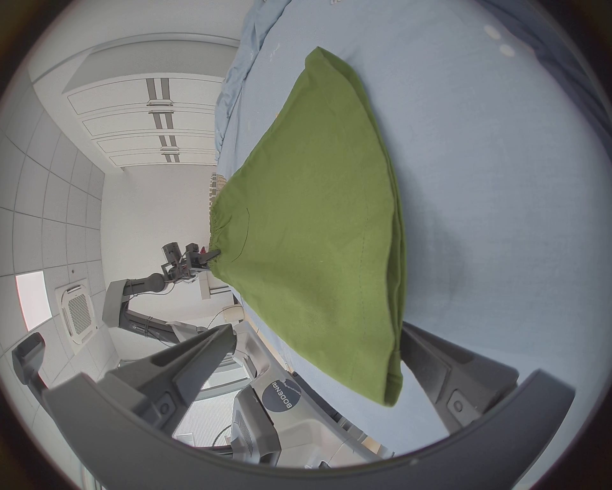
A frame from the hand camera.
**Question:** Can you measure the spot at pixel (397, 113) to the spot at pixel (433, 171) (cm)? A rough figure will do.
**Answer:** Roughly 5cm.

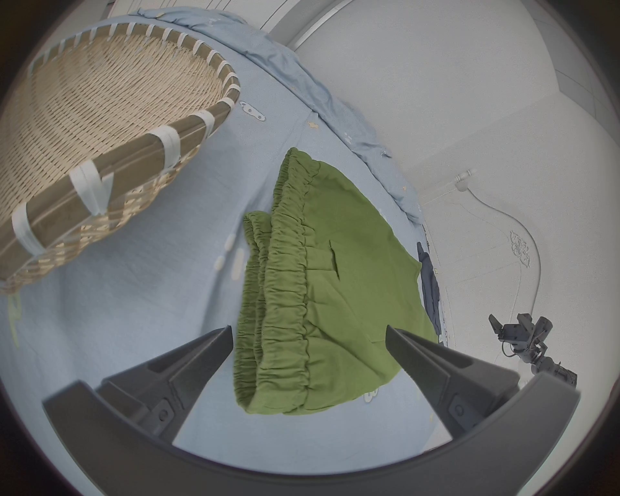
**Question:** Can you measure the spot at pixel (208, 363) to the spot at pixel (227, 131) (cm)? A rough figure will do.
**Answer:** Roughly 22cm.

